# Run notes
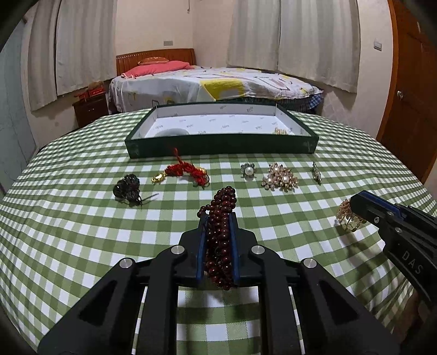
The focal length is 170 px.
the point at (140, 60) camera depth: 1806 mm
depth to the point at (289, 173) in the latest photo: 209 mm
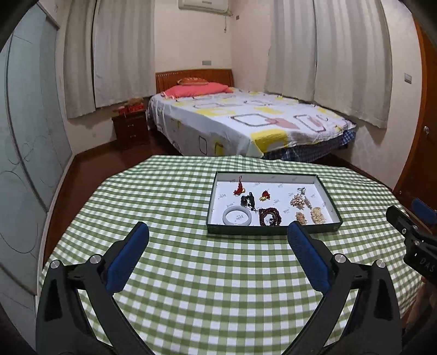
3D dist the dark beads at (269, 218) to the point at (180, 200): 234 mm
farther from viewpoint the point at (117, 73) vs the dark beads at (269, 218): the point at (117, 73)
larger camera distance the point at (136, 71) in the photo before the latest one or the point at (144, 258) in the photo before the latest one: the point at (136, 71) in the photo before the latest one
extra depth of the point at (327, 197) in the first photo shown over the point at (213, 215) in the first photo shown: 68 mm
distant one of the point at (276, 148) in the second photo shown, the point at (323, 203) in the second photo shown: the point at (276, 148) in the second photo shown
